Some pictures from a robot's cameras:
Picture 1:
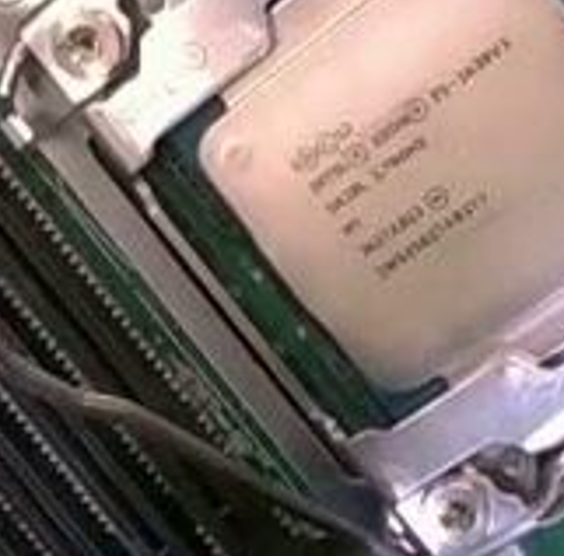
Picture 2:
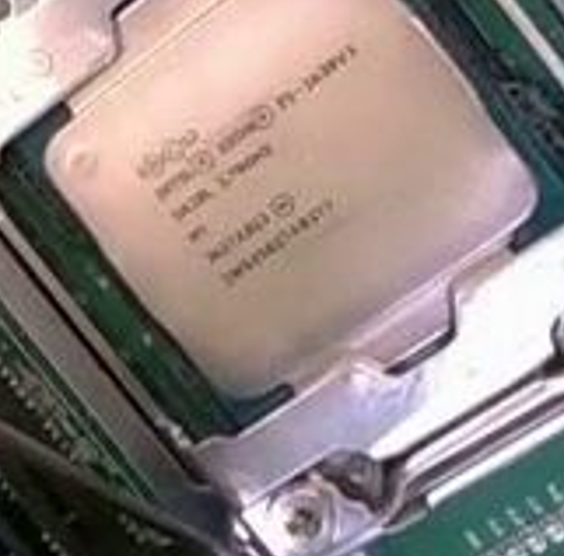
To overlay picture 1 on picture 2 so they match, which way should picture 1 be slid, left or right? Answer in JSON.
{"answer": "left"}
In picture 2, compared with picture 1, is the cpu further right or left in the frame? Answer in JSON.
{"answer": "left"}
